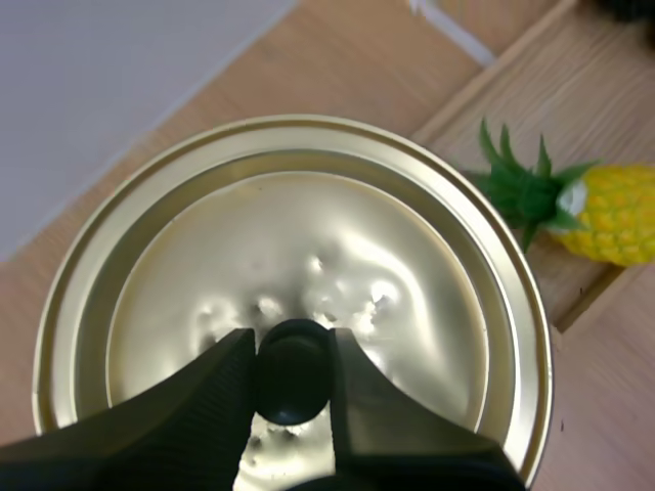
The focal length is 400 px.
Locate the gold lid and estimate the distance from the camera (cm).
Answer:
(307, 246), 15.0 cm

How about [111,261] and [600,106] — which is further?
[600,106]

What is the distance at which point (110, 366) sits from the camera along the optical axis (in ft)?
0.483

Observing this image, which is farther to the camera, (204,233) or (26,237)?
(26,237)

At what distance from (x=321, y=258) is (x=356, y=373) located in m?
0.068

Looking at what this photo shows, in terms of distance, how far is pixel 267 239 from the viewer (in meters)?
0.150

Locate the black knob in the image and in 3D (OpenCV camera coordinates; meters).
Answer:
(293,387), at (-0.012, 0.041, 0.113)

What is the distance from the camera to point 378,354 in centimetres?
14.6

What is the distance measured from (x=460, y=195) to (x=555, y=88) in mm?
224

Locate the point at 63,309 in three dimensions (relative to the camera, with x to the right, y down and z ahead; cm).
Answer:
(-9.5, 2.3, 13.8)

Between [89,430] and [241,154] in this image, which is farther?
[241,154]

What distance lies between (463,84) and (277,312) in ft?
0.845

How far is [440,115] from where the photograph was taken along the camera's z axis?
1.011ft

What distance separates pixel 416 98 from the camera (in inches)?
12.41

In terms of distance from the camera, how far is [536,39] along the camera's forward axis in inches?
12.11

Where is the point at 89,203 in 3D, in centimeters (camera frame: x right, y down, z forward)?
(-19.6, -3.2, 31.6)

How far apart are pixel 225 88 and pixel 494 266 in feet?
0.902

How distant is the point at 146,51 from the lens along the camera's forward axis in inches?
13.32

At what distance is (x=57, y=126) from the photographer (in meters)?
0.332
